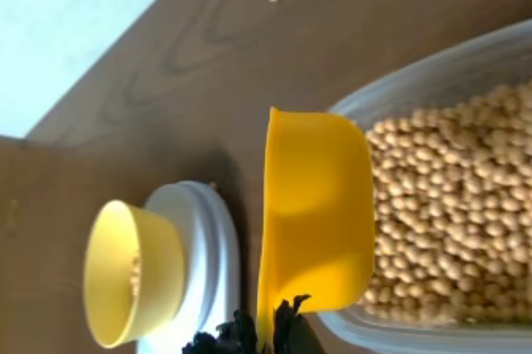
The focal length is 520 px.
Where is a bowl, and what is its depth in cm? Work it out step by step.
Location: (150, 262)
Edge pixels: (133, 207), (133, 338)
Apparent span = 338 − 207 = 131 px
Real span ≈ 10.0 cm
Depth = focal length × real span ÷ apparent span = 520 × 10.0 ÷ 131 = 39.7 cm
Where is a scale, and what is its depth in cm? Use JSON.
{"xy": [185, 202], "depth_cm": 43.0}
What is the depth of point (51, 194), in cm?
91.2
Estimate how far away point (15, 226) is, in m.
1.105
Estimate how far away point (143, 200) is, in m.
0.590
